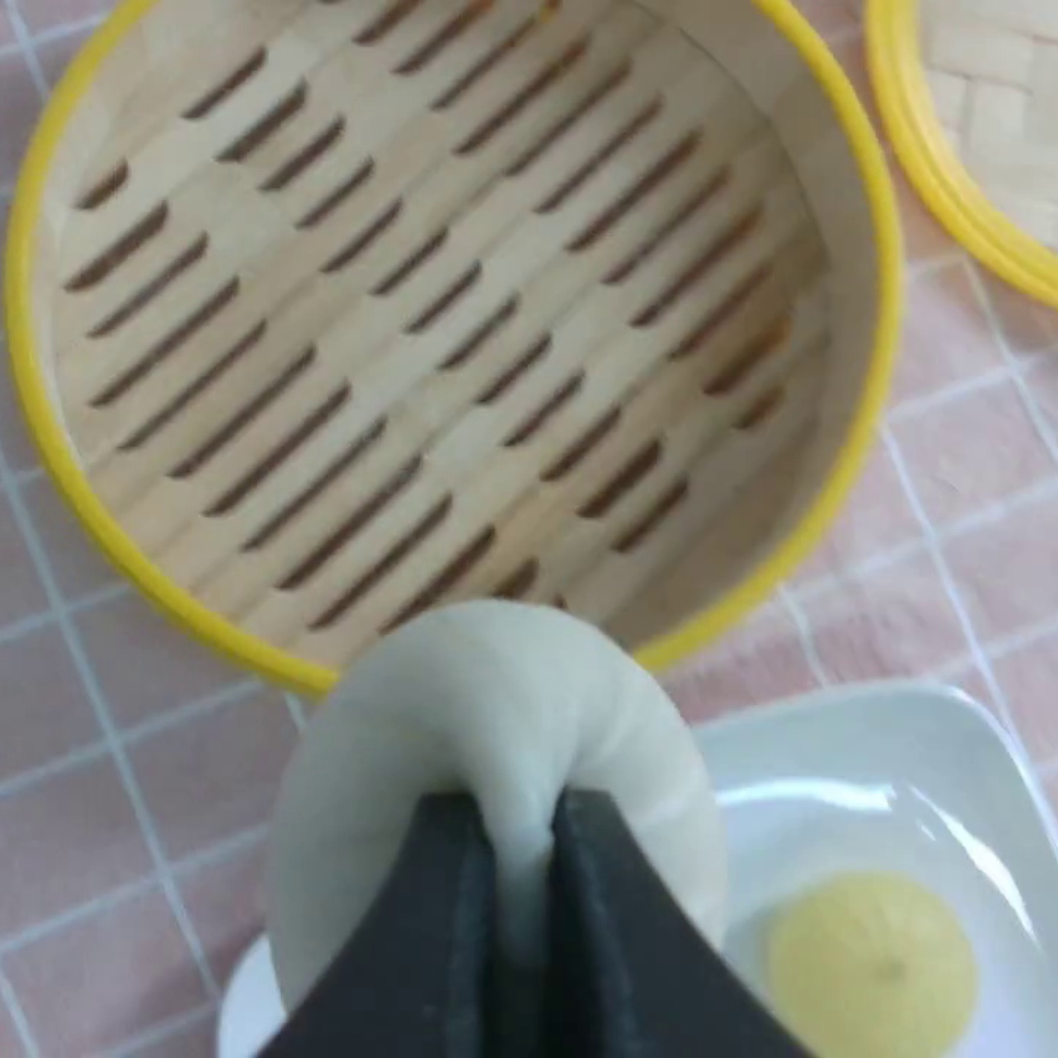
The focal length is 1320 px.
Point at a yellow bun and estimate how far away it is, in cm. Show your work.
Location: (873, 979)
Endpoints: (766, 965), (976, 965)
Size in pixels = 976 - 766 = 210 px
Real size ~ 5.4 cm
Distance = focal length * real size / size in pixels = 1320 * 5.4 / 210 = 33.9 cm
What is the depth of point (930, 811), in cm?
37.0
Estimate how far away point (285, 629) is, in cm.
34.0
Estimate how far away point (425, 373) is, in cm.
35.4
